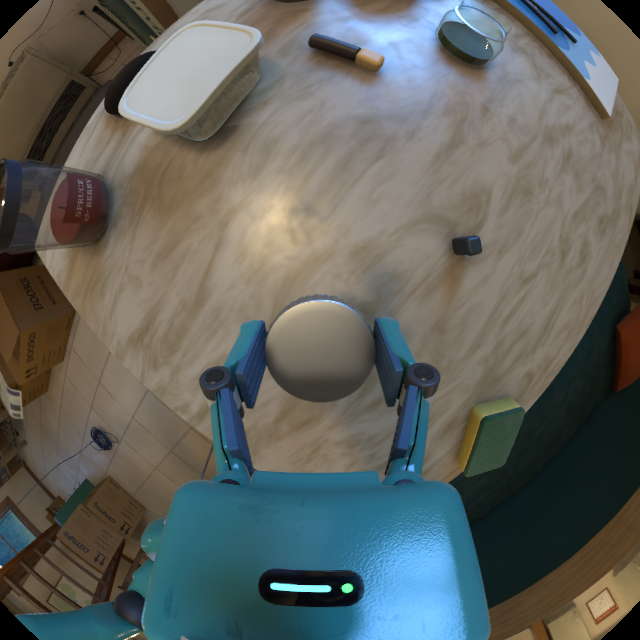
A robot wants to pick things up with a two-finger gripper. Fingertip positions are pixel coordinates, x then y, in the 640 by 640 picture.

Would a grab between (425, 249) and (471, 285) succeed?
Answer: No

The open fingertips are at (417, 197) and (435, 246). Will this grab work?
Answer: No

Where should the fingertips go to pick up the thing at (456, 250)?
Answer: [[457, 218], [462, 273]]

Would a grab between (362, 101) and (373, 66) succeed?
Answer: No

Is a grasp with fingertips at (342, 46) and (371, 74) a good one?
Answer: No

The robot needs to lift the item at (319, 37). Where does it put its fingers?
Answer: [[345, 74], [355, 43]]

